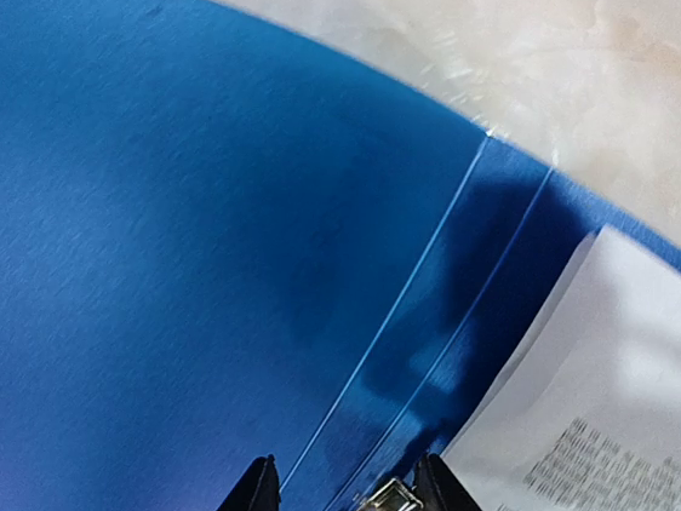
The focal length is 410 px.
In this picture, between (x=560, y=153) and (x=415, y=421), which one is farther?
(x=415, y=421)

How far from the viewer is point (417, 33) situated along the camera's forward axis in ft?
0.335

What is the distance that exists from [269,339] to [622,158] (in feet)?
0.366

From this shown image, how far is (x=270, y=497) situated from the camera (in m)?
0.083

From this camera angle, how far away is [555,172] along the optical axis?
0.305ft

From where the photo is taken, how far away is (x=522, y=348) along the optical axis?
9.9cm

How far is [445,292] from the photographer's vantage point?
4.18 inches

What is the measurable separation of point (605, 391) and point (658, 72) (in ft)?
0.287

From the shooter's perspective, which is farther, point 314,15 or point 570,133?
point 314,15

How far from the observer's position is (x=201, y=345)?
126mm

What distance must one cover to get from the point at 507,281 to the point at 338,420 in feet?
0.215

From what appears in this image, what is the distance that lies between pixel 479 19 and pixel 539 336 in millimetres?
86

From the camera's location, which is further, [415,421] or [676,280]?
[415,421]

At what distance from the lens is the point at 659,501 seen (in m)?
0.083

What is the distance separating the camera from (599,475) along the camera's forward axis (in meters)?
0.091

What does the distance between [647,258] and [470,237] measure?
0.159 feet

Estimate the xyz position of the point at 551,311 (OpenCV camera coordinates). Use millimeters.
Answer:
(54, 14, 96)

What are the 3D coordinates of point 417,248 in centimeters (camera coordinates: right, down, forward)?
(2.0, -0.2, 10.7)

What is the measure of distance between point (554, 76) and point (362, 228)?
6.6cm

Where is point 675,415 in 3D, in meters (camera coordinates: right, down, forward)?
(0.093, 0.044, 0.083)

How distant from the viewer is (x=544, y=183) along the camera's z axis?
3.71 inches
